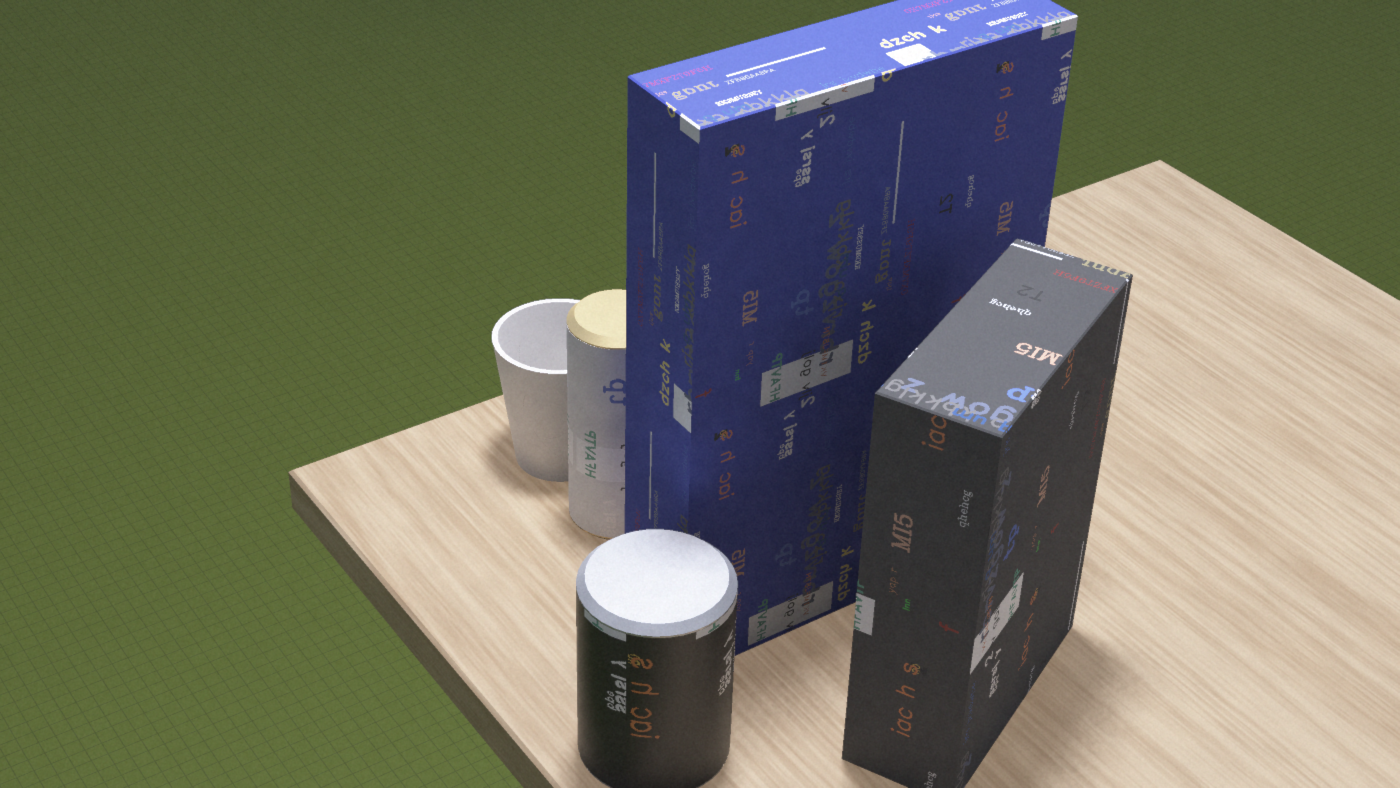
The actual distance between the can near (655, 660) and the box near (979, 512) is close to 16 cm.
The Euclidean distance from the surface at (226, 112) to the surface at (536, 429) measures 250 cm.
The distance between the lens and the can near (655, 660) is 94 cm.
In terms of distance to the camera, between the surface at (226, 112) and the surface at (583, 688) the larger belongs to the surface at (226, 112).
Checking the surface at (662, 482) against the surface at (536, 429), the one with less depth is the surface at (662, 482).
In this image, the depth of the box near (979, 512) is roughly 89 cm.
